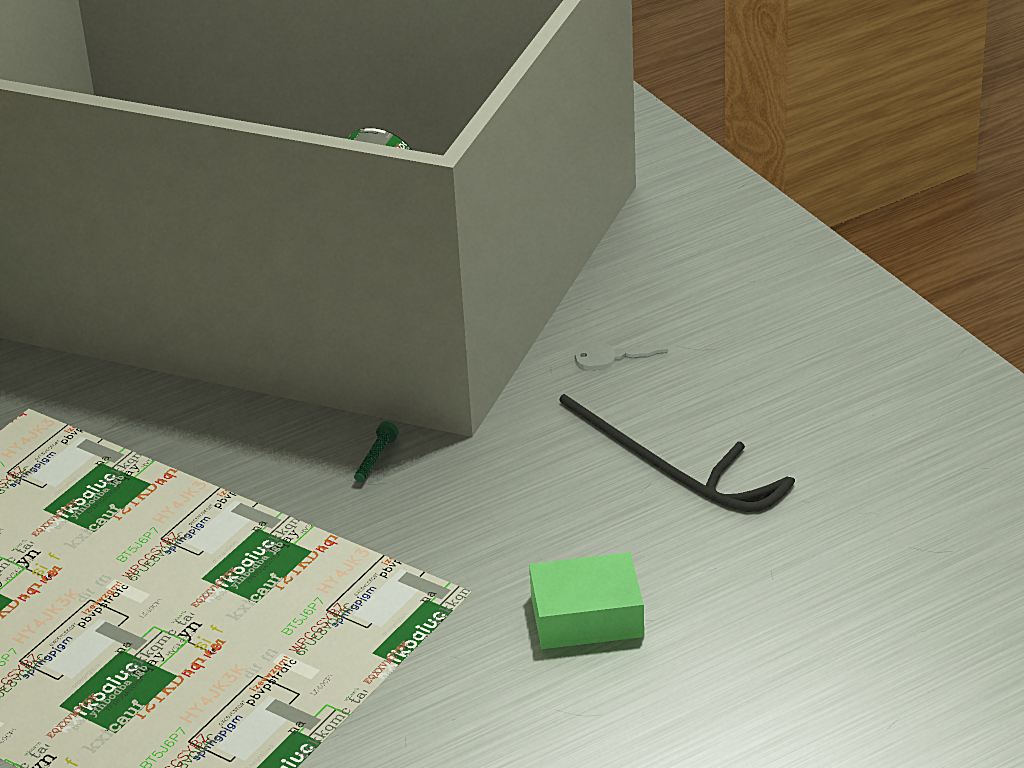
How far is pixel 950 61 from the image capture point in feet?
10.053

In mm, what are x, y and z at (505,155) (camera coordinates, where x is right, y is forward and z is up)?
(-3, 1364, 119)

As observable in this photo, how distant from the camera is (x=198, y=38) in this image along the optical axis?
5.377ft

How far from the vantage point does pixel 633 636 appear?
1.264 metres

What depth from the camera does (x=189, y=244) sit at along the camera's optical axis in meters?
1.395

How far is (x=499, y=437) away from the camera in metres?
1.397

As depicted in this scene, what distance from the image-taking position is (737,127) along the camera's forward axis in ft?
10.083

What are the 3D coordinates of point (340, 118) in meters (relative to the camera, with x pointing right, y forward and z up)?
(-0.107, 1.633, 0.166)

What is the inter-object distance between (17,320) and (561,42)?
0.348m

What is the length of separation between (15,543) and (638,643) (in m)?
0.331

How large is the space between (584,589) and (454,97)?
0.432 meters

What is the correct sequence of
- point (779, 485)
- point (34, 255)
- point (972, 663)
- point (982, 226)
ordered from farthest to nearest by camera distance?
point (982, 226) > point (34, 255) > point (779, 485) > point (972, 663)

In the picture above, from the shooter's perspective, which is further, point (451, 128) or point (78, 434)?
point (451, 128)

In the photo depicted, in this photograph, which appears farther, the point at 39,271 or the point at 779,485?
the point at 39,271

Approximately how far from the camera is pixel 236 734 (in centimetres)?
122.5

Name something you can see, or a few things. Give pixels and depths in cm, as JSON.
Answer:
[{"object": "bolt", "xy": [384, 437], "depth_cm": 138.9}]

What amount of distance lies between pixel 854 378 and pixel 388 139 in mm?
319

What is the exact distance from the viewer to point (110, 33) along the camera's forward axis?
5.459 ft
